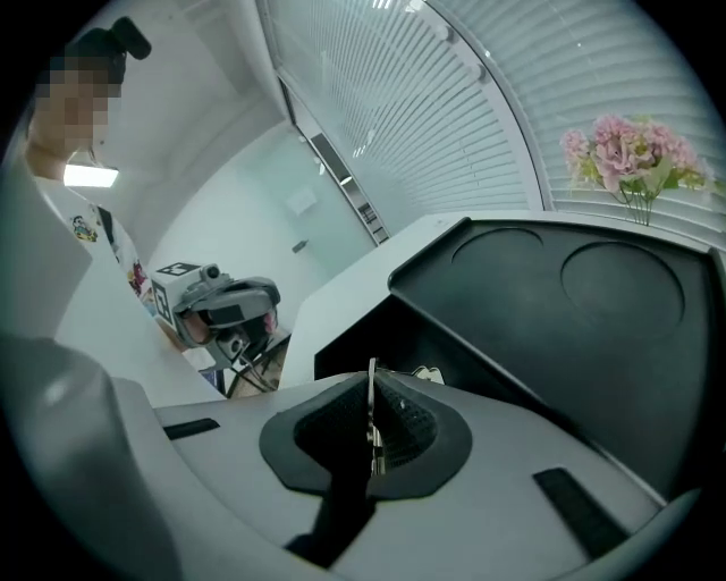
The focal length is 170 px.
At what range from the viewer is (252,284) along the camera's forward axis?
19.0cm

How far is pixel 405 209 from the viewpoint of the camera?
79.1cm

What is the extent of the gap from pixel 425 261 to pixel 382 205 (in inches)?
38.62

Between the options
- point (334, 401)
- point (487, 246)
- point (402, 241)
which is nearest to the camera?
point (334, 401)

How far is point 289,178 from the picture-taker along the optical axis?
1.70 metres

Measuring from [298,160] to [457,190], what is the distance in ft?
6.70

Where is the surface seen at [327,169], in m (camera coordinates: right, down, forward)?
(-0.489, -1.389, 1.755)

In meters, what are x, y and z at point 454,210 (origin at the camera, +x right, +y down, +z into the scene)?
(0.274, -0.247, 0.488)

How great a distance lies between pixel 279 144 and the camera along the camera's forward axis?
5.093ft

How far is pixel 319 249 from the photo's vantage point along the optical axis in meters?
2.01

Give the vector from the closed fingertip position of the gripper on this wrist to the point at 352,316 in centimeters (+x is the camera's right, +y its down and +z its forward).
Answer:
(-2.6, 0.3, 22.8)

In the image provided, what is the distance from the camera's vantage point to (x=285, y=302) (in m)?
2.15

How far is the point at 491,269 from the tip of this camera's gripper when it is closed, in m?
0.12

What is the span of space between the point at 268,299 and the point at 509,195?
475 millimetres

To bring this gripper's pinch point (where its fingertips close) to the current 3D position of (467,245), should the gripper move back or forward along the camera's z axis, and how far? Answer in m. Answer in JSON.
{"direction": "forward", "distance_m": 0.052}

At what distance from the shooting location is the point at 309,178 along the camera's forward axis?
5.724 ft

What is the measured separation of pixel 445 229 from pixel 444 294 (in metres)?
0.34

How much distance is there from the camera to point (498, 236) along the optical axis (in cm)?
14.0

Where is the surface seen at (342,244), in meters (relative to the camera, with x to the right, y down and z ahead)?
(-0.327, -0.527, 2.047)

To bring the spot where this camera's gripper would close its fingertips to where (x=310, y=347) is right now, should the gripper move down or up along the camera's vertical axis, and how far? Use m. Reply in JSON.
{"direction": "down", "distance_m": 0.070}

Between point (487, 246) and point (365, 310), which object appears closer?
point (487, 246)

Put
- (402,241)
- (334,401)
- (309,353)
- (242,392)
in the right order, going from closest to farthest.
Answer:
(334,401) → (309,353) → (402,241) → (242,392)

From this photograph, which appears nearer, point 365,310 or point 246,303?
point 246,303

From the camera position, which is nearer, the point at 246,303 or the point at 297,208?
the point at 246,303

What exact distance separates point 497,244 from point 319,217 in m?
2.06

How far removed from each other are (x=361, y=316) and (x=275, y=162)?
228.0cm

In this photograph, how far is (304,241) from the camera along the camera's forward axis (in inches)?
76.38
